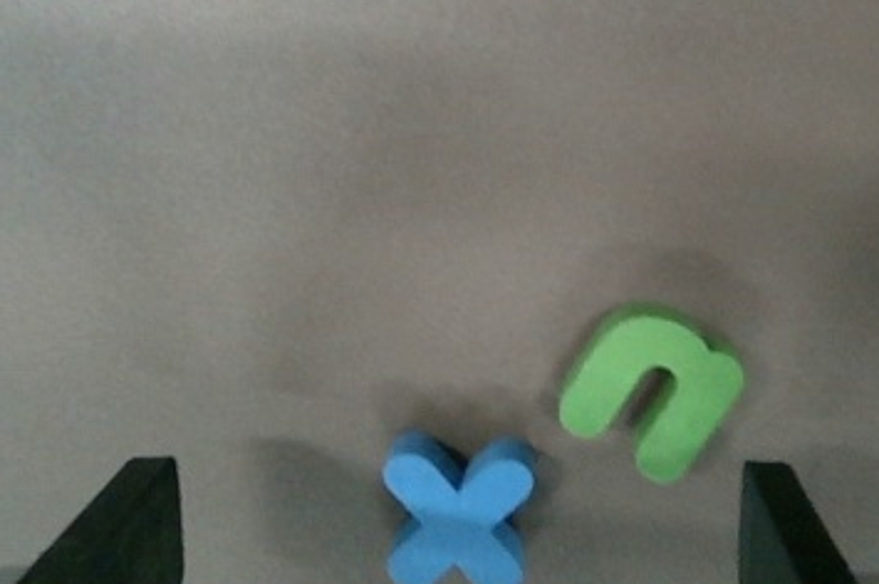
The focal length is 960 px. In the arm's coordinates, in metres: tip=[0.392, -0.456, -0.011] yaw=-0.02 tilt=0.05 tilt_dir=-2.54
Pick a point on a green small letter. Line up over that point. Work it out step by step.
Green small letter: at (642, 340)
Going straight down, the gripper lands at: (460, 516)
Gap right in the image ≈ 0.030 m
Gap up in the image ≈ 0.035 m
Image right, in the arm's axes = (cos(yaw), sin(yaw)) = (cos(-0.02), sin(-0.02)) = (1.000, -0.020)
Image up, in the arm's axes = (-sin(yaw), cos(yaw)) = (0.020, 1.000)
Move = gap right · image right + gap up · image up = 0.030 · (1.000, -0.020) + 0.035 · (0.020, 1.000) = (0.031, 0.034) m
Goal = tip + move = (0.392, -0.456) + (0.031, 0.034) = (0.423, -0.422) m
Length of the move = √(0.031² + 0.034²) = 0.046 m
Lined up before moving (within 0.02 m)? 0.046 ≥ 0.02, so no
